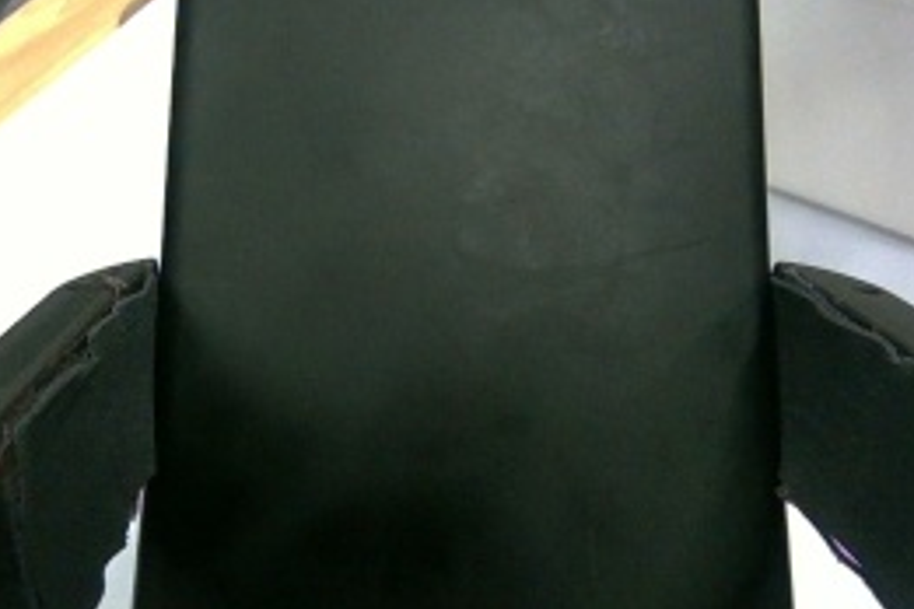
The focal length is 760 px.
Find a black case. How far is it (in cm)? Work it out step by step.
Pixel: (464, 505)
Opposite edges: (162, 280), (765, 280)
Size in pixels = 765 - 162 = 603 px
True size: about 7.3 cm
Depth = focal length * true size / size in pixels = 760 * 7.3 / 603 = 9.2 cm
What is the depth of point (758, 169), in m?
0.092
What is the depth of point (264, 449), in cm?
9.1
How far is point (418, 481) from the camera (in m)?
0.090
